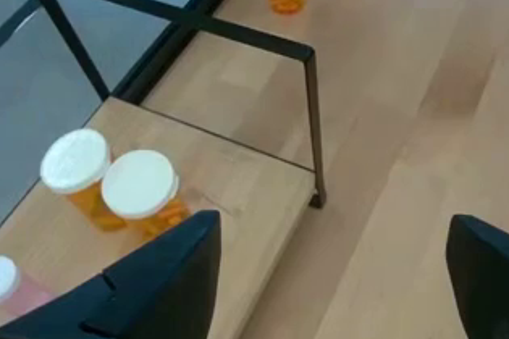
**Question:** Edge to edge, how wide is the white cap at 143,183?
**Answer:** about 5 cm

